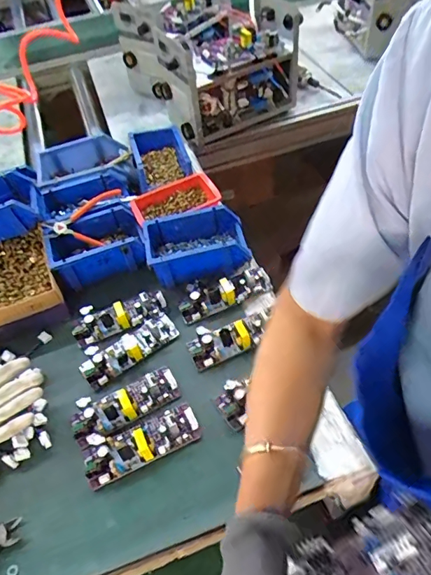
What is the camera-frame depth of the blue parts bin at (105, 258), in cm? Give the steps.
Edges: (49, 263), (140, 230)
Physical size parallel to the image plane ≈ 16.1 cm
Apparent size = √((140 − 49)² + (263 − 230)²) = 97 px
Focal length ≈ 460 px
Depth = focal length × physical size / apparent size = 460 × 16.1 / 97 = 76.4 cm
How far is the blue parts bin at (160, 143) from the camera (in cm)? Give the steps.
Edges: (135, 132), (149, 190)
Physical size parallel to the image plane ≈ 11.6 cm
Apparent size = √((149 − 135)² + (190 − 132)²) = 60 px
Depth = focal length × physical size / apparent size = 460 × 11.6 / 60 = 88.9 cm
